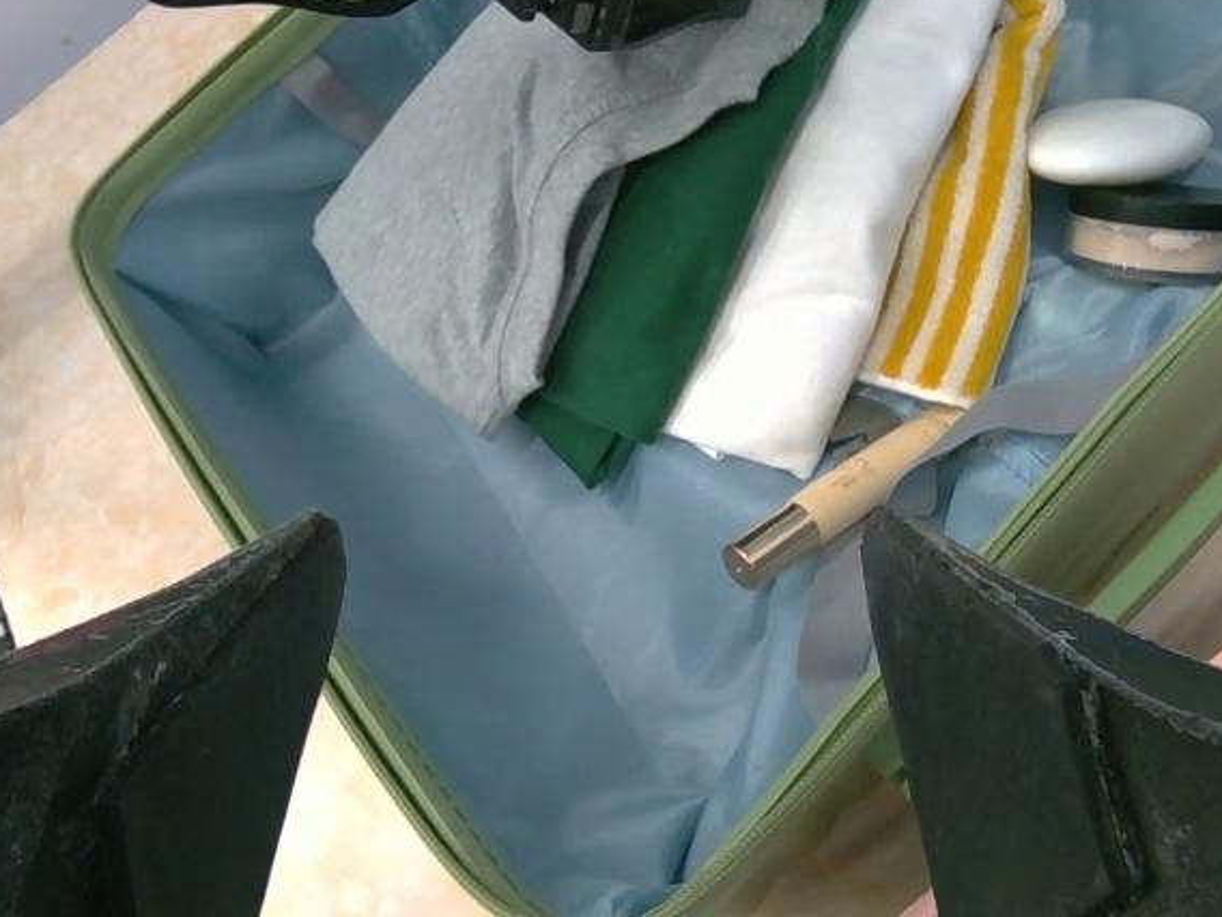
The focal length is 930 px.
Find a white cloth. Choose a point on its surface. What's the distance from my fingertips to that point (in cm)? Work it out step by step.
Where the fingertips would meet: at (604, 535), depth ≈ 14.9 cm
White cloth: at (797, 323), depth ≈ 34.8 cm
Ahead = object depth - fingertip depth = 34.8 - 14.9 = 19.9 cm
Right of the fingertips ≈ 6.7 cm
Down from the fingertips ≈ -5.1 cm
Total distance = sqrt(ahead^2 + right^2 + down^2) = sqrt(19.9^2 + 6.7^2 + (-5.1)^2) = 21.6 cm
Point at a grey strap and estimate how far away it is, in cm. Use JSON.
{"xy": [1035, 405], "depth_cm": 30.3}
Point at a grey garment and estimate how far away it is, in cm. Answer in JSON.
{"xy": [455, 216], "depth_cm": 38.2}
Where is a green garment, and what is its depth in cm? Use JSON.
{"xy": [683, 216], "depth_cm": 34.7}
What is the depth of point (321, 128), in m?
0.477
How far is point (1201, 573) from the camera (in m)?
0.316
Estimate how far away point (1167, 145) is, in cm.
33.3
